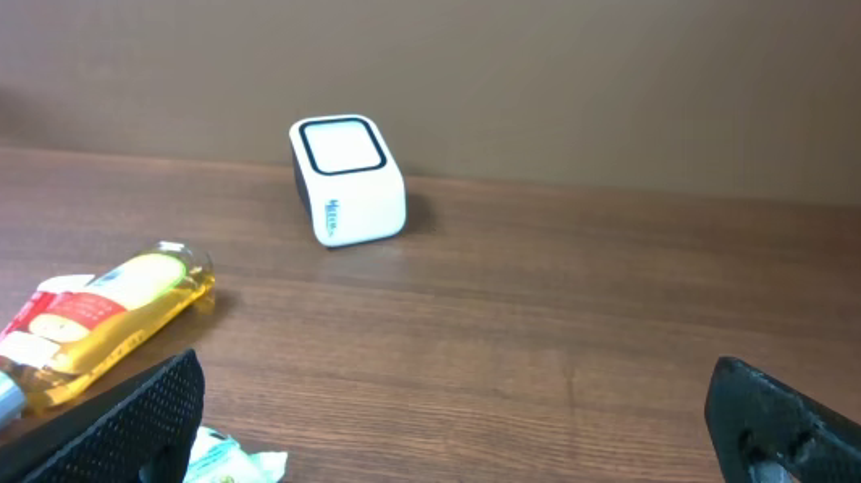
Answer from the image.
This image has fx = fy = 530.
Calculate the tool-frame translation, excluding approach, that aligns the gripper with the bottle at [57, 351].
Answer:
left by 230 millimeters / down by 137 millimeters
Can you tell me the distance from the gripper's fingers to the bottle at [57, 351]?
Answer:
312 millimeters
